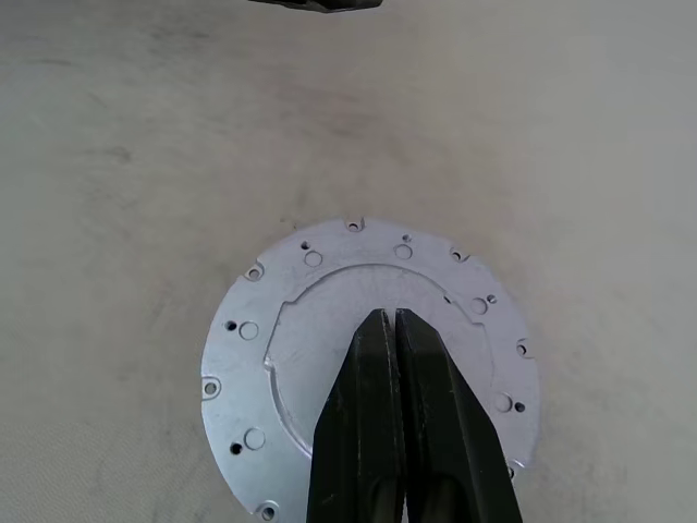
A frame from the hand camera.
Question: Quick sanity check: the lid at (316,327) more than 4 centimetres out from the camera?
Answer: Yes

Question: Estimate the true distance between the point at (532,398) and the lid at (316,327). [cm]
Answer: 6 centimetres

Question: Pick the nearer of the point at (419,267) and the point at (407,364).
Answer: The point at (407,364)

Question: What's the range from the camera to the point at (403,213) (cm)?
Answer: 18 centimetres

